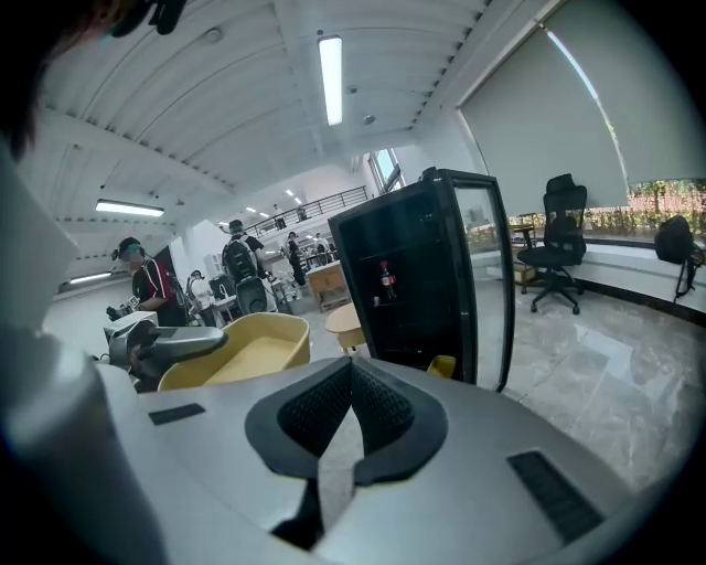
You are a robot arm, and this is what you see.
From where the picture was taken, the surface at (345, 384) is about 0.1 m away.
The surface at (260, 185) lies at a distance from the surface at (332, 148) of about 1.3 m.
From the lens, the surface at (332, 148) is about 2.1 m away.
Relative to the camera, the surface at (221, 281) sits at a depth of 2.6 m.
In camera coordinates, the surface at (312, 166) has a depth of 2.2 m.
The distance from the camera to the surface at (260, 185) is 2.3 m.
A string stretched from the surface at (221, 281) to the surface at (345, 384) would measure 3.5 m.
